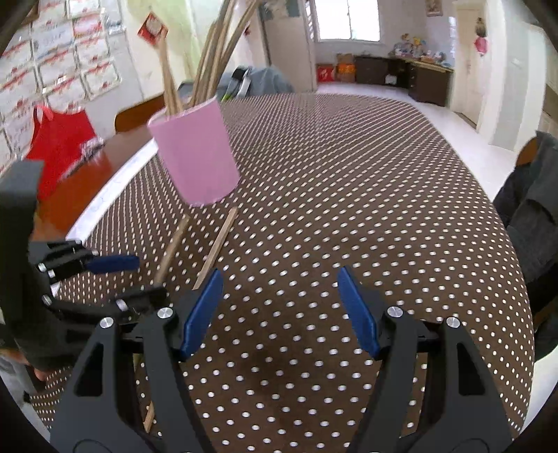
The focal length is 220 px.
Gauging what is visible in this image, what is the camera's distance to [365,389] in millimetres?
101

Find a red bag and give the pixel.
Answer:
(59, 139)

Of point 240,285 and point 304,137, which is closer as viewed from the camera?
point 240,285

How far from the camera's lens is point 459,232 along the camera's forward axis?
6.73 inches

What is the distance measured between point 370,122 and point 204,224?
13.69 inches

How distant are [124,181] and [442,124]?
309.4 cm

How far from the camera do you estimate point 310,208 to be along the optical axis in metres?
0.224

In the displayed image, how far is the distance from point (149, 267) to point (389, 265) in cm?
23.3

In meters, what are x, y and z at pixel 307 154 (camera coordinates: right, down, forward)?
(0.041, -0.088, 0.297)

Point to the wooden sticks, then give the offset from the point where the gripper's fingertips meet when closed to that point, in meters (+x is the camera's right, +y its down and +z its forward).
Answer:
(219, 48), offset (-0.057, -0.196, 0.025)

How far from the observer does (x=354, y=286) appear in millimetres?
94

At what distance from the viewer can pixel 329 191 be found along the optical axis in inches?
9.43

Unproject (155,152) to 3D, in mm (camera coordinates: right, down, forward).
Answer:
(-274, -143, 407)

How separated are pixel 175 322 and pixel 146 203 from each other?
261 millimetres

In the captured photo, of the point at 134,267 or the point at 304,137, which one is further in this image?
the point at 304,137

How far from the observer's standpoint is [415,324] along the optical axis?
0.208 ft

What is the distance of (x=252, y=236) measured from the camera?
0.208 metres

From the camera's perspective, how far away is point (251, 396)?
0.107 meters

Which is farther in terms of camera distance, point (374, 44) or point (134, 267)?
point (374, 44)
